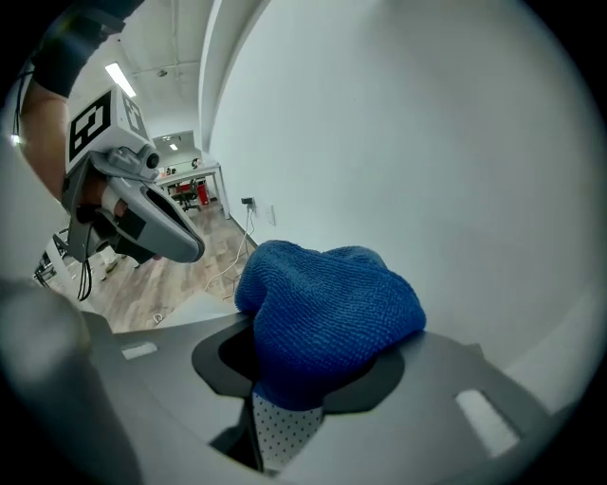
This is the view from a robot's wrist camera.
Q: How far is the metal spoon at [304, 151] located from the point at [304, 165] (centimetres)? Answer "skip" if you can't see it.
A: skip
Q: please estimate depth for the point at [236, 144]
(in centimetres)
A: 76.9
